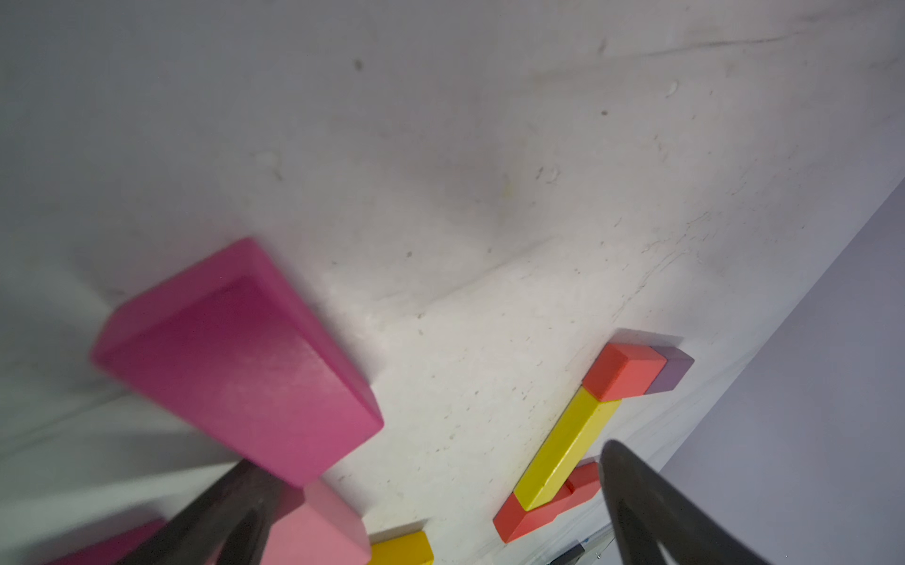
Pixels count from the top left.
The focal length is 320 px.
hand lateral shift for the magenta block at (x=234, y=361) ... 4.1 centimeters to the left.
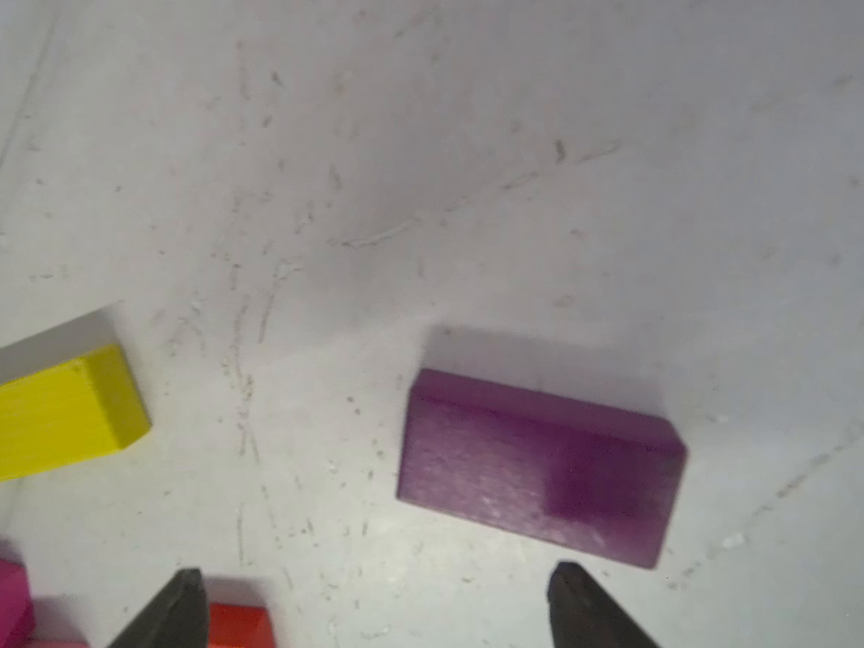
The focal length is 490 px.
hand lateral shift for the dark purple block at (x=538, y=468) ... 3.6 centimeters to the right.
